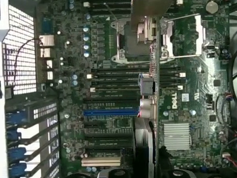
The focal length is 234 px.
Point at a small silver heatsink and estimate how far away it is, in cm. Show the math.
Pixel: (175, 135)
Opposite edges: (163, 136), (190, 136)
Size in pixels = 190 − 163 = 27 px
Physical size ≈ 4.3 cm
Distance from the camera = focal length × physical size ÷ size in pixels = 234 × 4.3 ÷ 27 = 37.3 cm
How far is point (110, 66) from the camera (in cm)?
38.3
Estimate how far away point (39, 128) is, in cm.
31.5
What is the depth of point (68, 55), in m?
0.384
